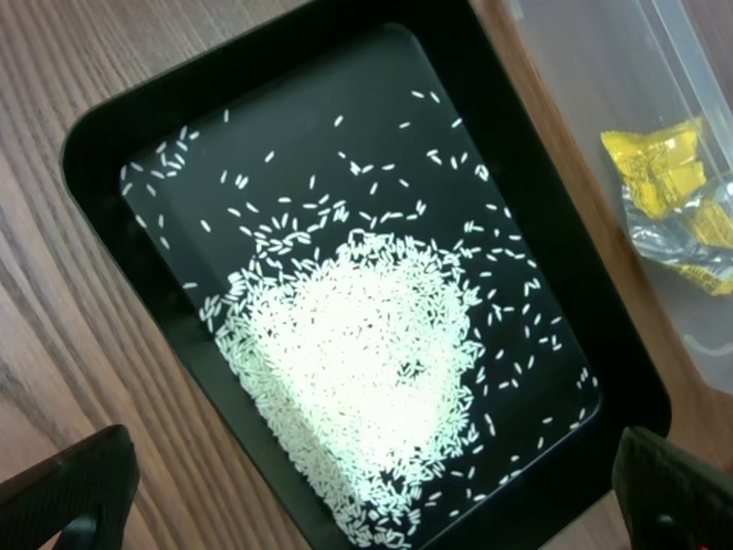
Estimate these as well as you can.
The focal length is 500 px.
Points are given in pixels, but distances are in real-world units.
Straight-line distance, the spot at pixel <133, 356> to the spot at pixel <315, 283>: 91 mm.
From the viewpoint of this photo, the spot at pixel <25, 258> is 222 mm away.
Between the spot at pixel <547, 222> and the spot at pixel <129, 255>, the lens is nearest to the spot at pixel <129, 255>.
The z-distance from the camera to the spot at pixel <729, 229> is 217 mm.
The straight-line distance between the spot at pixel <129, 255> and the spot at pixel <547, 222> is 199 mm.
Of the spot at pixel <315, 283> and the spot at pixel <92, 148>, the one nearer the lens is the spot at pixel <92, 148>.
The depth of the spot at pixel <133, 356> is 233 mm.
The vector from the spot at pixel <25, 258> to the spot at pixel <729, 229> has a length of 315 mm.
